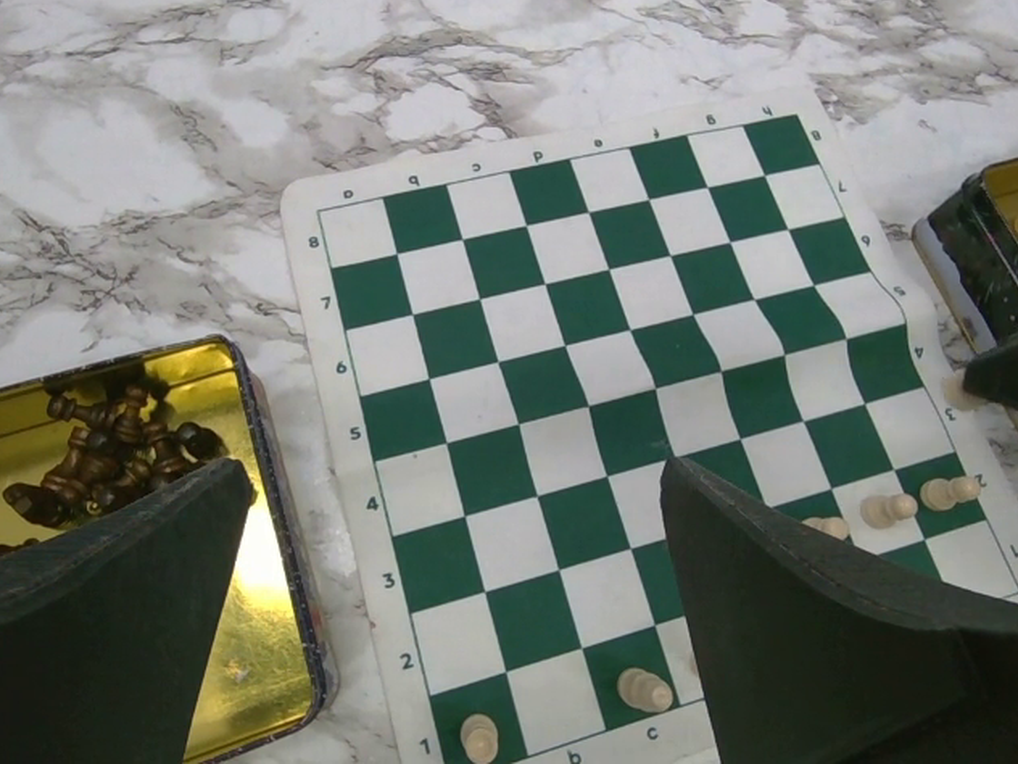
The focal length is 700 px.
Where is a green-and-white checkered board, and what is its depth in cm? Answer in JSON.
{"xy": [606, 300], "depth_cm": 38.1}
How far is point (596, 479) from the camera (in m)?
0.350
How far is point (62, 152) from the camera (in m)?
0.391
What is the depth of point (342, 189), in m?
0.393
